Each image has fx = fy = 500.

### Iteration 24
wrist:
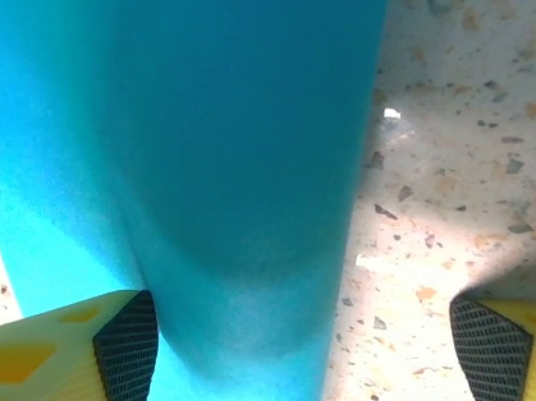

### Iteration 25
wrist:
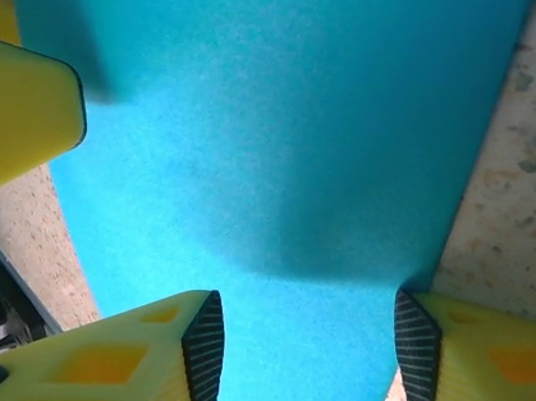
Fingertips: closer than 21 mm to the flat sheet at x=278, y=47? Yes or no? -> no
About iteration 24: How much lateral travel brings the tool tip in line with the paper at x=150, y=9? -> 23 mm to the left, roughly.
